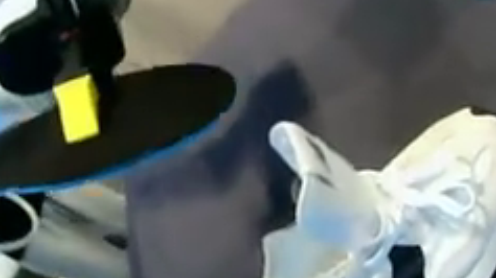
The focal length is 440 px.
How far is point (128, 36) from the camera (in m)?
1.772
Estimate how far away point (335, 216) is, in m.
0.235
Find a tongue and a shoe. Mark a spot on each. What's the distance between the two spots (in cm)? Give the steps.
Tongue: pixel (340, 201), depth: about 23.6 cm
Shoe: pixel (390, 251), depth: about 27.2 cm
Difference in the image plane: about 5.0 cm
Depth difference = 27.2 - 23.6 = 3.6 cm
Distance = sqrt(difference in the image plane^2 + depth difference^2) = sqrt(5.0^2 + 3.6^2) = 6.2 cm
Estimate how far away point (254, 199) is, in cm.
53.7
